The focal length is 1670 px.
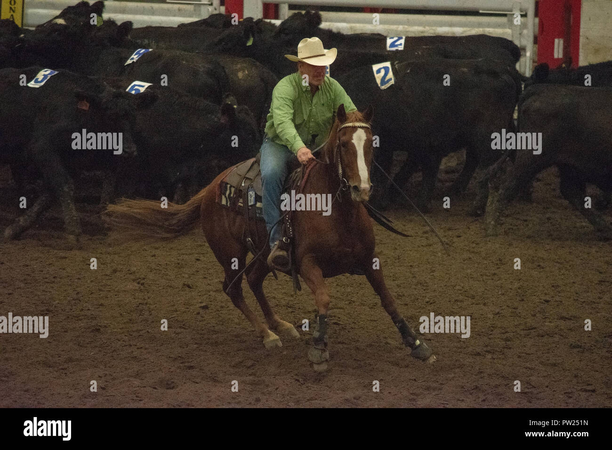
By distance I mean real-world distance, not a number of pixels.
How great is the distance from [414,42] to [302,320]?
389 inches

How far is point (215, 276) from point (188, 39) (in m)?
7.78

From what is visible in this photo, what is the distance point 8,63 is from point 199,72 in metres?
2.35

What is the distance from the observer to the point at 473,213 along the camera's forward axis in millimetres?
17750

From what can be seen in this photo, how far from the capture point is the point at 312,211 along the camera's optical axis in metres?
9.62

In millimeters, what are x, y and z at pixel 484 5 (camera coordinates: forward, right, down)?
(22250, 2384, -2924)

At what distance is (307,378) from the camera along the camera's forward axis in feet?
31.3

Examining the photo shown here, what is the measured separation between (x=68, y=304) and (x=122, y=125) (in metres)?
3.92

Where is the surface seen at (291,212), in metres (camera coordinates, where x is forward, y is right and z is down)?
(9.84, -0.08, -0.08)

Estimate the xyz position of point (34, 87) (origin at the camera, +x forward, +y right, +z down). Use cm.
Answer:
(1672, -272, -138)

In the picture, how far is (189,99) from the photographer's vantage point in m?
17.6

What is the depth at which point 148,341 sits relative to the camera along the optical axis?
36.1ft

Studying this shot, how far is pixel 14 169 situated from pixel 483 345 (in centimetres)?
845

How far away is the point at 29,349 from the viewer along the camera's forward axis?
10.5 m

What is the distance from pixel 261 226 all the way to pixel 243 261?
0.75 metres

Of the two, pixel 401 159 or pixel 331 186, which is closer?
pixel 331 186

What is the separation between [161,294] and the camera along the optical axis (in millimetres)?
12961

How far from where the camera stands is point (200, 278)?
1377 centimetres

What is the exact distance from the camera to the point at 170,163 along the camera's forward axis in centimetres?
1741
